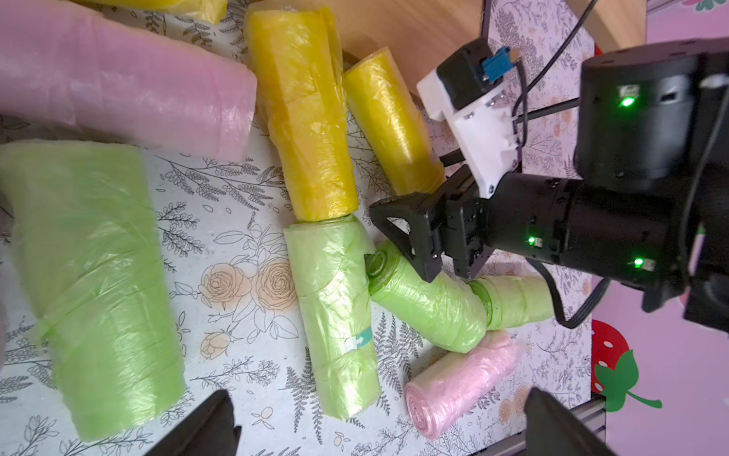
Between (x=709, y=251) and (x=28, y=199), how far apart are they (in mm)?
309

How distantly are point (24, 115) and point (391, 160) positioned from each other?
0.22 metres

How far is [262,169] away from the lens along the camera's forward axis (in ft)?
0.82

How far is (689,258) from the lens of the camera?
5.80 inches

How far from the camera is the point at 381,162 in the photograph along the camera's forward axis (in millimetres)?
289

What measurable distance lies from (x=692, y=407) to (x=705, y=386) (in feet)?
0.13

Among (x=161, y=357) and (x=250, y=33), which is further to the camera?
(x=250, y=33)

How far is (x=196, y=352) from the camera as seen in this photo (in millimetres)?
228

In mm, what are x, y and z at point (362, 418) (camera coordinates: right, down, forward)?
(0, 159, 298)

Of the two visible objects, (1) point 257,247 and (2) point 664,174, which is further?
(1) point 257,247

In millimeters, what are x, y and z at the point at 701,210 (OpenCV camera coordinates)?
(149, -7, 134)

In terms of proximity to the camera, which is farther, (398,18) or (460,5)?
(460,5)

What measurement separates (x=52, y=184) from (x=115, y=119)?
40mm

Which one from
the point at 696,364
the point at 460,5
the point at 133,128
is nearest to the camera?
the point at 133,128

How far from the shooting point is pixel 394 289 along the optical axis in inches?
10.44

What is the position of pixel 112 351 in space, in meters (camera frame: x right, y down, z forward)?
(-0.122, 0.056, 0.170)

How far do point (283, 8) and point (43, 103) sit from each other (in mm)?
133

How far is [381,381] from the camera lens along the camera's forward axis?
0.31 metres

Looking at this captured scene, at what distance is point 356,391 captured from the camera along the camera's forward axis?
9.57 inches

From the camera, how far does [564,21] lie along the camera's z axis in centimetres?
52.5

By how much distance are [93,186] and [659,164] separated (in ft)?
0.86

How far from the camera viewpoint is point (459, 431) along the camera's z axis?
0.37m

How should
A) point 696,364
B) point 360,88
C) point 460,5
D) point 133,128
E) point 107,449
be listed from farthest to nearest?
1. point 696,364
2. point 460,5
3. point 360,88
4. point 107,449
5. point 133,128
